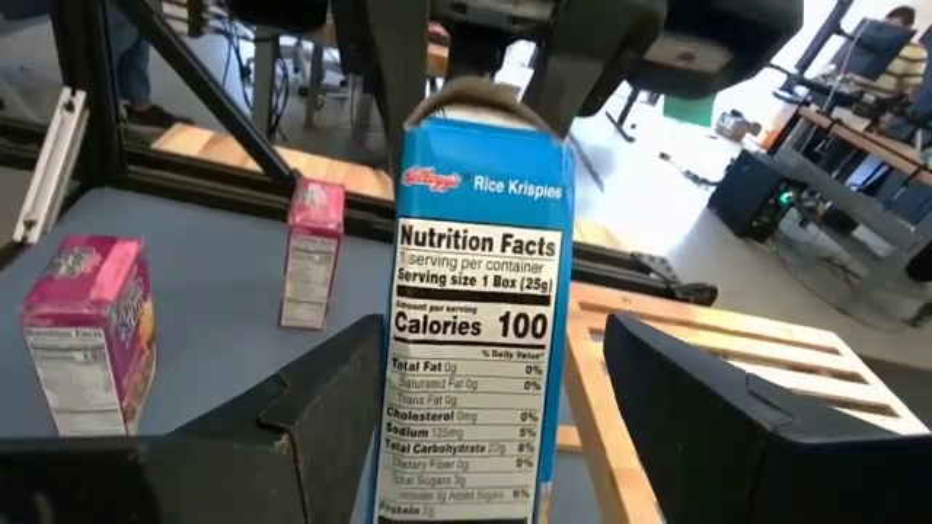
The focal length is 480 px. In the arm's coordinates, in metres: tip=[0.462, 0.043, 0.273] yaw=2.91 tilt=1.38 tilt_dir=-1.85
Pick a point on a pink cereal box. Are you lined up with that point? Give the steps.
Pink cereal box: at (315, 216)
Going straight down, the gripper lands at: (509, 338)
Offset right in the picture ≈ -0.100 m
Offset up in the picture ≈ 0.256 m
Picture right, in the arm's axes = (cos(yaw), sin(yaw)) = (cos(2.91), sin(2.91)) = (-0.973, 0.230)
Picture up, in the arm's axes = (-sin(yaw), cos(yaw)) = (-0.230, -0.973)
Move = offset right · picture right + offset up · picture up = -0.100 · (-0.973, 0.230) + 0.256 · (-0.230, -0.973) = (0.038, -0.272) m
New position = tip + move = (0.462, 0.043) + (0.038, -0.272) = (0.500, -0.229) m
Distance to move = √(0.038² + (-0.272)²) = 0.275 m
Lined up (within 0.02 m)? 0.275 ≥ 0.02, so no
